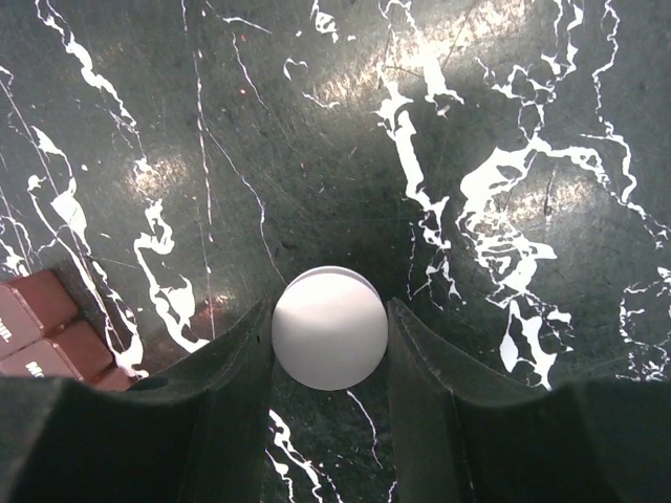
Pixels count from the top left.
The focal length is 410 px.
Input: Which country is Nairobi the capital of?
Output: Kenya
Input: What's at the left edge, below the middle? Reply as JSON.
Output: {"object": "reddish-brown boxes with white lettering"}
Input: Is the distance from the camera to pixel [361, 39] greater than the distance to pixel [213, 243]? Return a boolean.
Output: false
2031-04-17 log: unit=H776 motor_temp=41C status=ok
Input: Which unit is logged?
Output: The logged unit is H776.
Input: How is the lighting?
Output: Overhead light leaves soft, bright reflections on the glossy dark surface.
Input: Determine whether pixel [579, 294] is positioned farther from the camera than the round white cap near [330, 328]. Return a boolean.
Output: true
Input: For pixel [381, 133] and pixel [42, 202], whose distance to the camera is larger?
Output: pixel [42, 202]
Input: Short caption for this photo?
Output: Gripper at a round white object on marble
